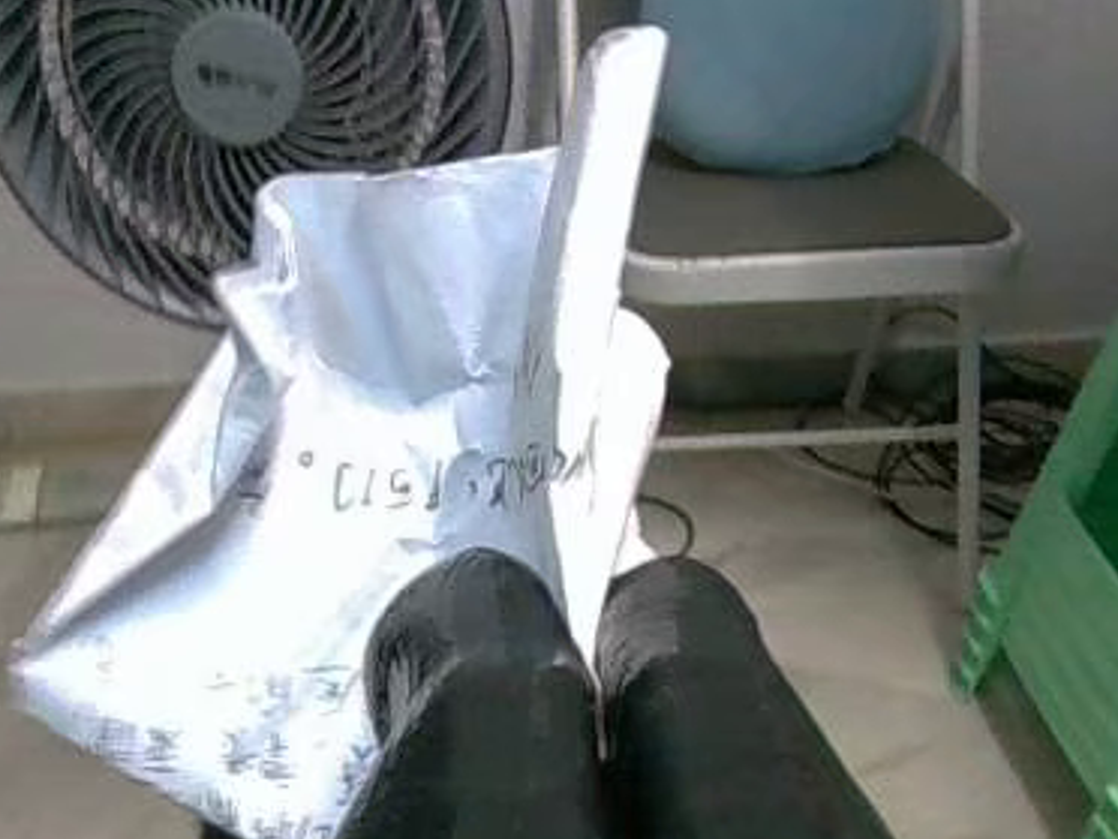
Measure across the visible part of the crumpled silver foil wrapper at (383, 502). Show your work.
Actual size ≈ 8.1 cm
Edges: (214, 822), (635, 28)
Apparent size = √((635 − 214)² + (822 − 28)²) = 899 px
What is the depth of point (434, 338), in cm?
13.0
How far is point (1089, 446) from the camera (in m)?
0.956
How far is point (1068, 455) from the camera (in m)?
0.978
